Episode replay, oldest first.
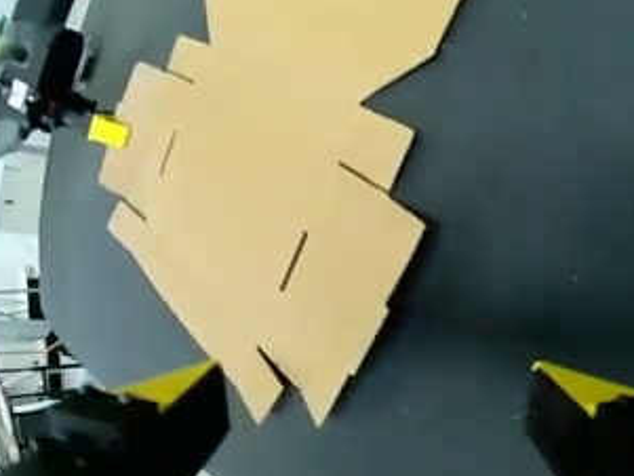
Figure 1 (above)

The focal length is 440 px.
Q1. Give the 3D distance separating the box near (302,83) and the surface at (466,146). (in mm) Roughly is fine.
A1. 133 mm.

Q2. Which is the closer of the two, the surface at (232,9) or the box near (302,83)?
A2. The box near (302,83).

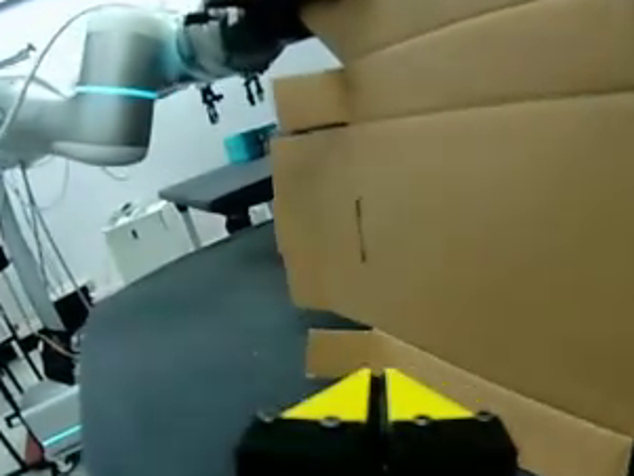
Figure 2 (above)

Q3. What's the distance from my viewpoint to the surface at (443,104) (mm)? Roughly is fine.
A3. 201 mm.

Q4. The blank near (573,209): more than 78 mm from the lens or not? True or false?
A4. True.

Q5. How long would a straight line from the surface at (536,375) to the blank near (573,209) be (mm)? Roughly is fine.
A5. 84 mm.

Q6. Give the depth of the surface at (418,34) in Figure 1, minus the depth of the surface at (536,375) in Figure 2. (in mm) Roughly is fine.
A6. 52 mm.

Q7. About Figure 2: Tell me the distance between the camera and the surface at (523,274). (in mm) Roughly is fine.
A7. 179 mm.

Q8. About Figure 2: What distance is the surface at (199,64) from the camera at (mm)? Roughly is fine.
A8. 432 mm.

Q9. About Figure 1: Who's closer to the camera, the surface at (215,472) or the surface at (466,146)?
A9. The surface at (466,146).

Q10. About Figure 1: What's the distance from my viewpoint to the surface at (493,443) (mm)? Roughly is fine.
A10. 196 mm.

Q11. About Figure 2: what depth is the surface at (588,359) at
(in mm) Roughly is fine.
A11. 156 mm.

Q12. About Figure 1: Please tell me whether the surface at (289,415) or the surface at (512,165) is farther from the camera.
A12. The surface at (289,415).

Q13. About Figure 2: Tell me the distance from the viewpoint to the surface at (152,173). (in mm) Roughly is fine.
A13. 2982 mm.

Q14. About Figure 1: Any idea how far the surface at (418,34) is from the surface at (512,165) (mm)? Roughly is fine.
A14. 100 mm.

